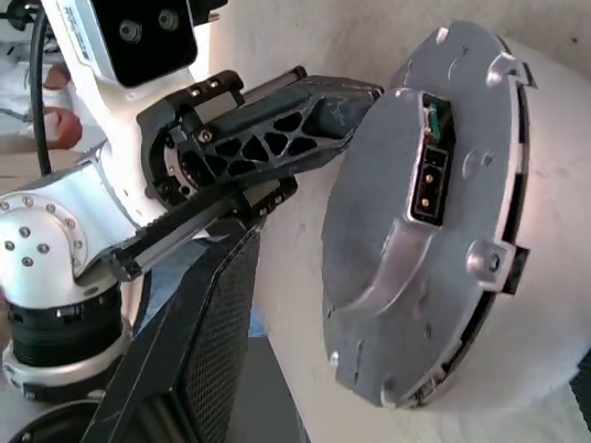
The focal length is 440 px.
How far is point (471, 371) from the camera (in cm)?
6.9
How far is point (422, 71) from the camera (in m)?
0.10
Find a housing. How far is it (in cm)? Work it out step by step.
Pixel: (441, 246)
Edges: (402, 406), (550, 61)
Apparent size = √((550 − 402)² + (406 − 61)²) = 375 px
True size ≈ 6.7 cm
Depth = focal length × true size / apparent size = 440 × 6.7 / 375 = 7.9 cm
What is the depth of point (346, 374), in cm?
9.8
